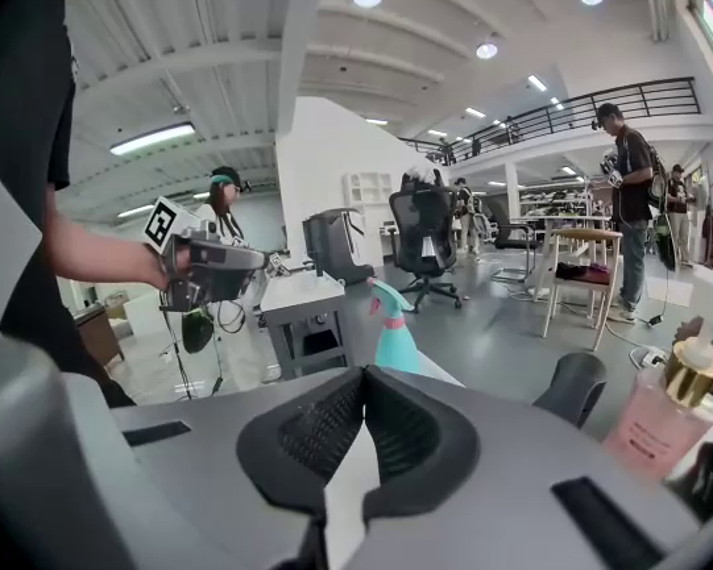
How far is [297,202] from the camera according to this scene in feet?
9.23

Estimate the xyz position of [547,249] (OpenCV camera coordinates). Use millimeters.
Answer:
(1567, -259, 1237)

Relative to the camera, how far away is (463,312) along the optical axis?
161.0 cm

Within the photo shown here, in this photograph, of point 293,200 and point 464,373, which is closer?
point 464,373

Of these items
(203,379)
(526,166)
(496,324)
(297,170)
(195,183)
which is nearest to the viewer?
(496,324)

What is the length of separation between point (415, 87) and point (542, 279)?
293.39 inches

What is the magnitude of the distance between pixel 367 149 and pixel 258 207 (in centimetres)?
299.2

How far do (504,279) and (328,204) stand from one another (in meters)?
3.07

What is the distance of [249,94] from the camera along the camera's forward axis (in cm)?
165.9

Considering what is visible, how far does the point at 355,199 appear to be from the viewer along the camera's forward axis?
3734mm

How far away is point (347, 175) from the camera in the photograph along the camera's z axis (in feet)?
11.61

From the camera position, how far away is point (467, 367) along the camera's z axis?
3.295 feet

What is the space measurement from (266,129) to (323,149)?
1.09 meters

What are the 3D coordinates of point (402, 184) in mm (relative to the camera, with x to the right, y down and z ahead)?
(358, -776, 1415)

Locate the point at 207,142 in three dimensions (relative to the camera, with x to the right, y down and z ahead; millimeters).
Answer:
(-2541, -2324, 2431)

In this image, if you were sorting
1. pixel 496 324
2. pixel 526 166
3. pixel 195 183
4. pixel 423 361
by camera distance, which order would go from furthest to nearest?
pixel 526 166 → pixel 195 183 → pixel 496 324 → pixel 423 361

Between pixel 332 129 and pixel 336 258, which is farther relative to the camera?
pixel 332 129

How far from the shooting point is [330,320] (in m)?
1.53

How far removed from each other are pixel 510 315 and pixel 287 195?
10.189ft

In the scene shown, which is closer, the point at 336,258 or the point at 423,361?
the point at 423,361

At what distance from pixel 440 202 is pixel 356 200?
8.827ft

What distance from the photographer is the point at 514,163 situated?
413.7 cm

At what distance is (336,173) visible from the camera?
11.371ft
